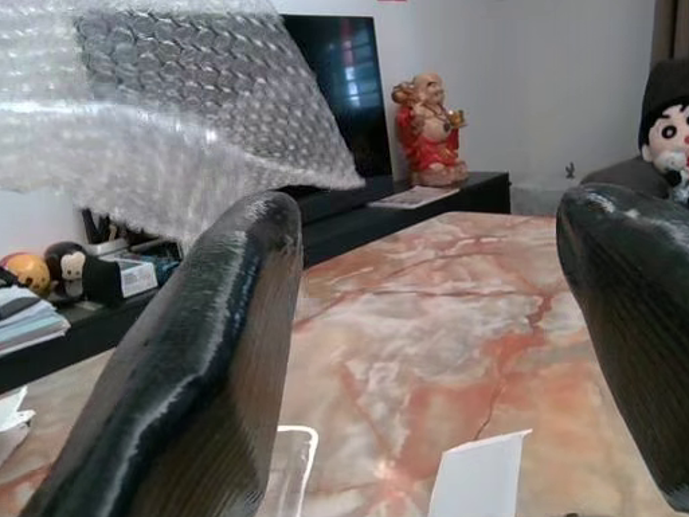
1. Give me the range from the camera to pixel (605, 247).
7.5 centimetres
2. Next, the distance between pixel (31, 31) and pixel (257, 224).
19.0 centimetres
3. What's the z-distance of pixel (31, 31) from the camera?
21.2 centimetres
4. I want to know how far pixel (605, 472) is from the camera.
31.2 centimetres
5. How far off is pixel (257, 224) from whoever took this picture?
7.7 centimetres
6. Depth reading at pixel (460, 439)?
36.4 centimetres
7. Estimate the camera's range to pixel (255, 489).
7.2 centimetres
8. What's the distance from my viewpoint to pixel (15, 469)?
40.8 centimetres
